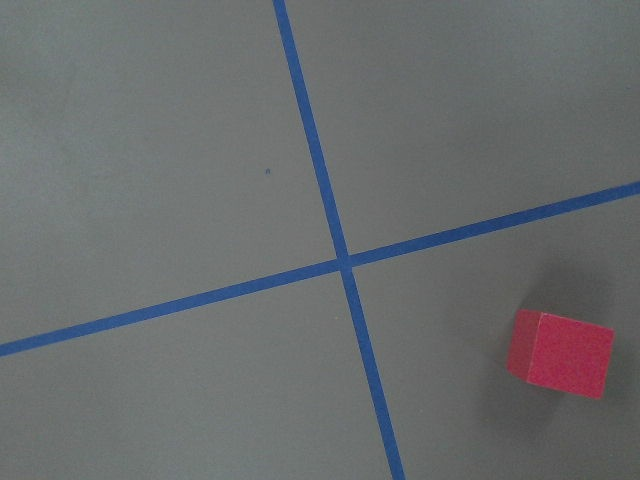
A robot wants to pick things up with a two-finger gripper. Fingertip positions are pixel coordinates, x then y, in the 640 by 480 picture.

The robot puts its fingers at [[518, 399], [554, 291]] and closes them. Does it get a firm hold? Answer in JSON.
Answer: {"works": true}

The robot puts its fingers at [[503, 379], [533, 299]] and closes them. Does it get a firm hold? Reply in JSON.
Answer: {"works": true}

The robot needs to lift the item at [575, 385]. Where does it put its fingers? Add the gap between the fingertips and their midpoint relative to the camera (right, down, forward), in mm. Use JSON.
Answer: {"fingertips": [[537, 394], [568, 305]], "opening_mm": 71, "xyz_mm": [175, 81, 347]}

